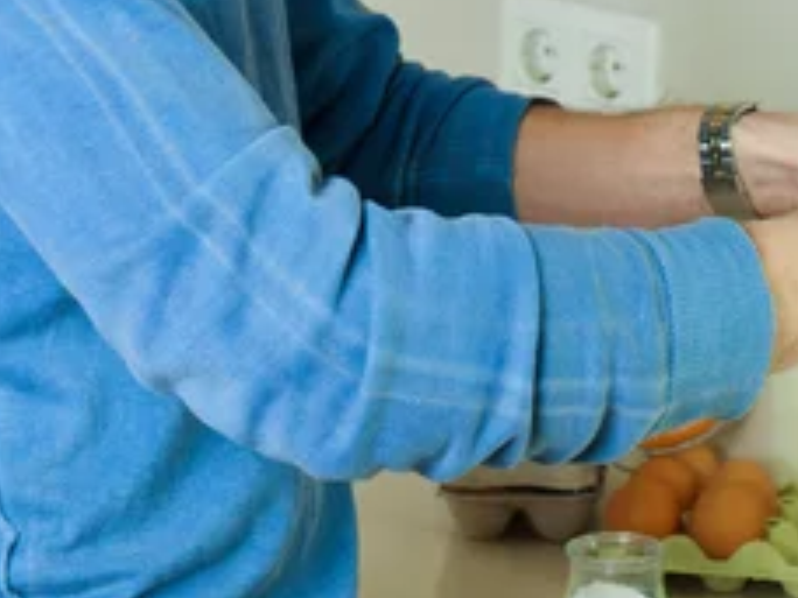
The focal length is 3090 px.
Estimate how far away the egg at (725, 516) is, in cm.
190.7
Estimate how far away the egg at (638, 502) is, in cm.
194.4
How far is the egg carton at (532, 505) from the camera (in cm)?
196.9
